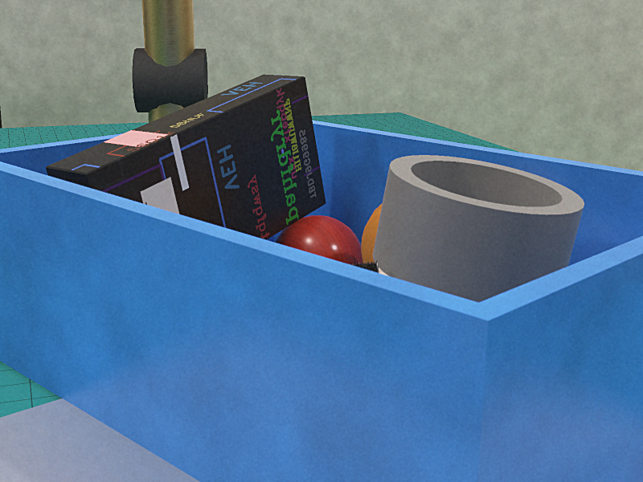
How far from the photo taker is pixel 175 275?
15.69 inches

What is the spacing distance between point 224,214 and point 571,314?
28.3 centimetres

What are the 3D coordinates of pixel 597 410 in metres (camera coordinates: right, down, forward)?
(0.108, 0.067, 0.355)

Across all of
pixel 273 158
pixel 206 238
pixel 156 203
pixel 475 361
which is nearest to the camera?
pixel 475 361

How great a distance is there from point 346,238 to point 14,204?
8.47 inches

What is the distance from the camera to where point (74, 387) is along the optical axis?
48.5 cm

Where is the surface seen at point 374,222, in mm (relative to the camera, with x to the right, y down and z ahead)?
(31, -11, 534)

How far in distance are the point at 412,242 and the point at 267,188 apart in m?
0.180

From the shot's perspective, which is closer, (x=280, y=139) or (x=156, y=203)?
(x=156, y=203)

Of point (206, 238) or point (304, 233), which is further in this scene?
point (304, 233)

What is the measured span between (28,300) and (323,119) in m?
1.064

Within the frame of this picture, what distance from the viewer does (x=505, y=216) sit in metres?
0.408

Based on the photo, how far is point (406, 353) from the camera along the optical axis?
31.0 cm

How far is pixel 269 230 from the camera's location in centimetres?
59.4

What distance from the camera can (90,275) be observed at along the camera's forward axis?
45.1 centimetres

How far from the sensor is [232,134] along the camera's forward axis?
55.5 centimetres

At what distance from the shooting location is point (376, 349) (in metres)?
0.320

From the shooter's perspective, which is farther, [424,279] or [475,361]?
[424,279]

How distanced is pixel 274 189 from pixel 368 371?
11.11 inches

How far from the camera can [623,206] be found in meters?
0.511

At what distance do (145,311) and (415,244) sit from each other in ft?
0.426

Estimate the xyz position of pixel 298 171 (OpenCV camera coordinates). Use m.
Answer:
(-0.015, -0.047, 0.607)

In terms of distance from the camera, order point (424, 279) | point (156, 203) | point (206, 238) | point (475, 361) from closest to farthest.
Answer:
1. point (475, 361)
2. point (206, 238)
3. point (424, 279)
4. point (156, 203)
